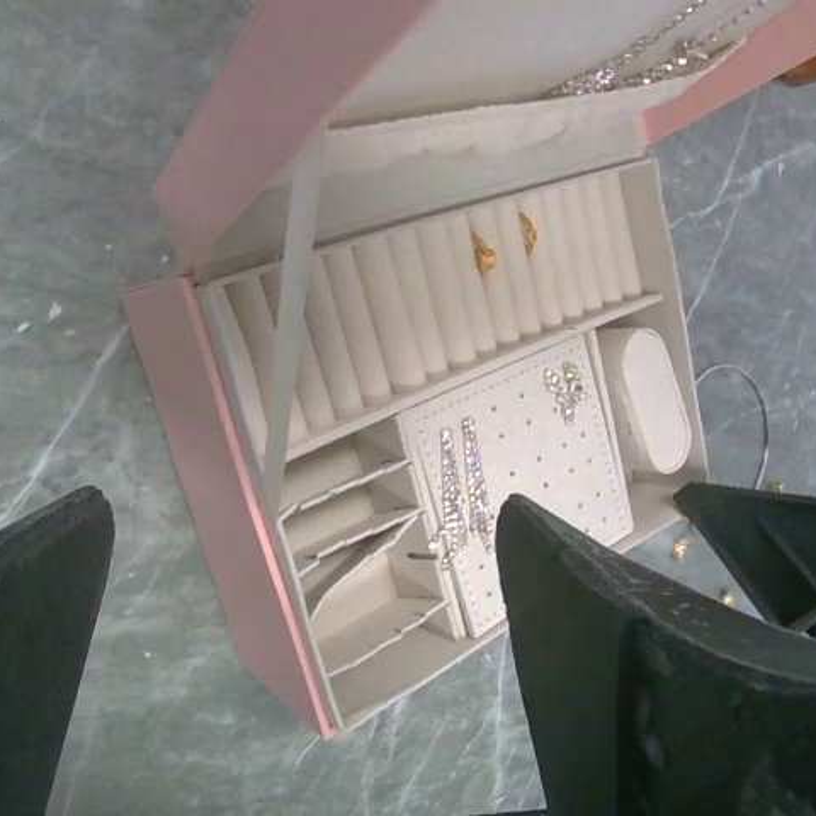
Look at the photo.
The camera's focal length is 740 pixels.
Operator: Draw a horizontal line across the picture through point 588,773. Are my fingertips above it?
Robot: yes
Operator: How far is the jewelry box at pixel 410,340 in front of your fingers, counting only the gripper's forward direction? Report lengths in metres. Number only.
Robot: 0.116
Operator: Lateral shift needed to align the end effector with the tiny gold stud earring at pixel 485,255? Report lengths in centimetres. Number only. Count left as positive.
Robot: -6.7
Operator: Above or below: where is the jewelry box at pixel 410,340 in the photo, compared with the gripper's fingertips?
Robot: above
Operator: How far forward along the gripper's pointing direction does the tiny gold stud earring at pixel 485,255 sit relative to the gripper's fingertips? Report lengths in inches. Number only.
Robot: 6.2
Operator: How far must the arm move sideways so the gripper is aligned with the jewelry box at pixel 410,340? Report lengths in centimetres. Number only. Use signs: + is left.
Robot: -3.5
